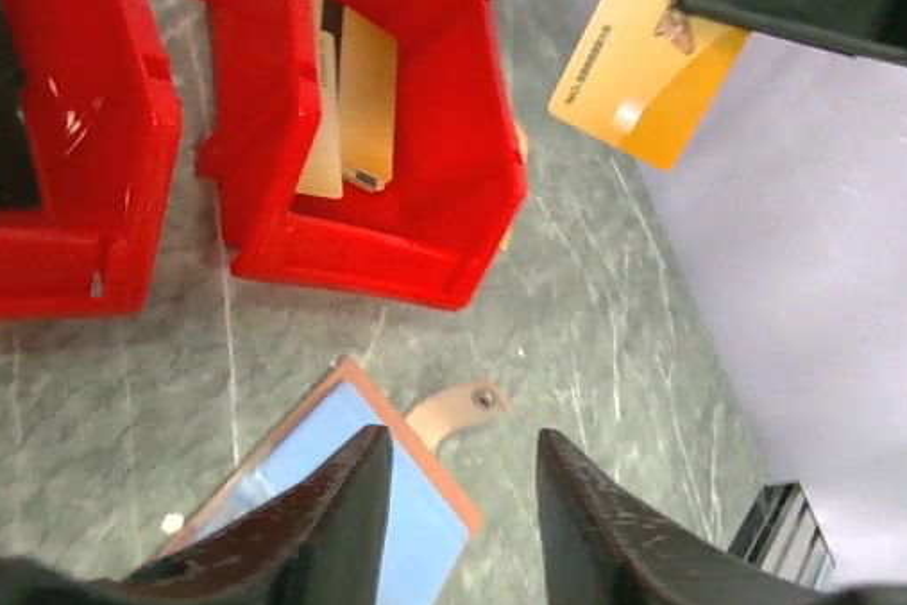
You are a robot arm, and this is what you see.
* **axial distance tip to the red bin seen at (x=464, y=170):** 20.3 cm
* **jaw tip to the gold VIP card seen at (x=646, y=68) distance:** 14.4 cm
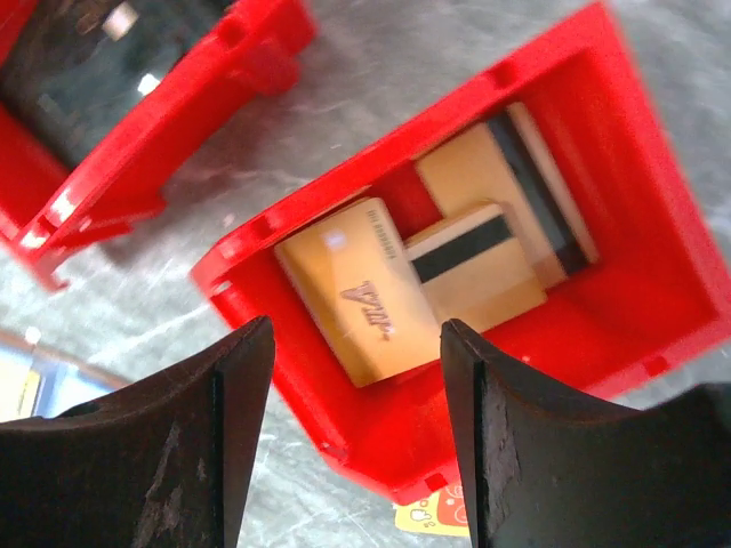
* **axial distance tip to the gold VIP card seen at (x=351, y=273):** 5.4 cm
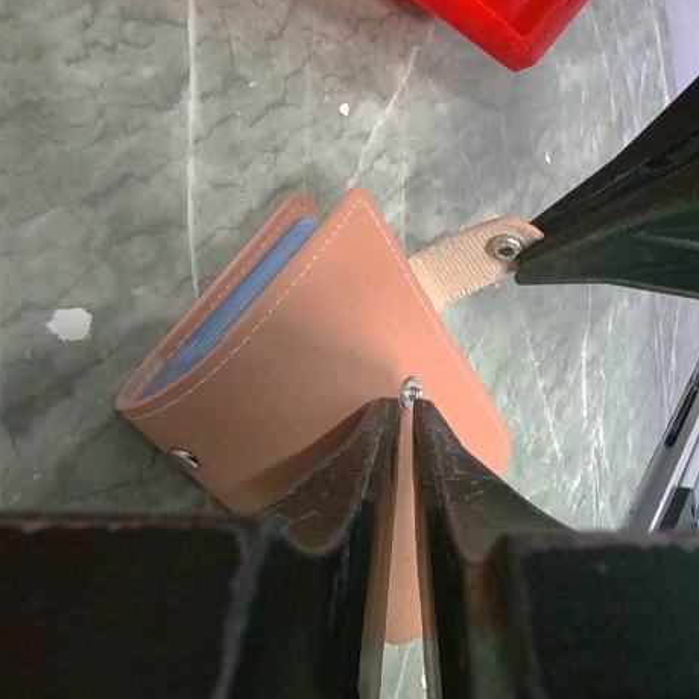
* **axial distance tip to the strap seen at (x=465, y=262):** 5.0 cm
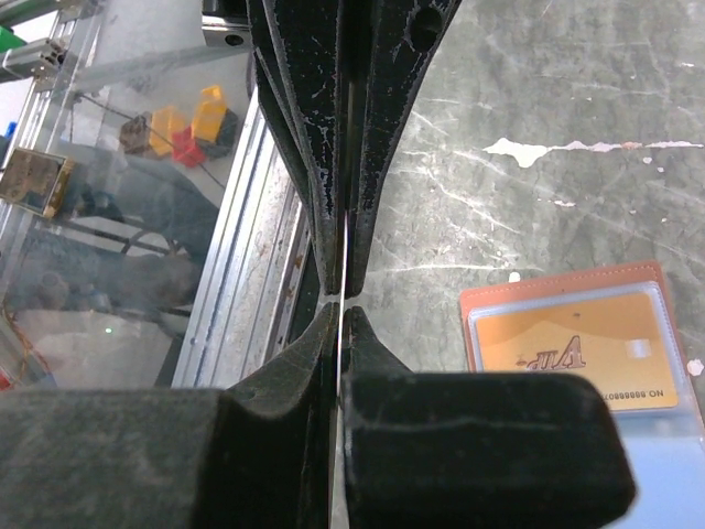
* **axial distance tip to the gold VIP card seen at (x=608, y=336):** 2.5 cm
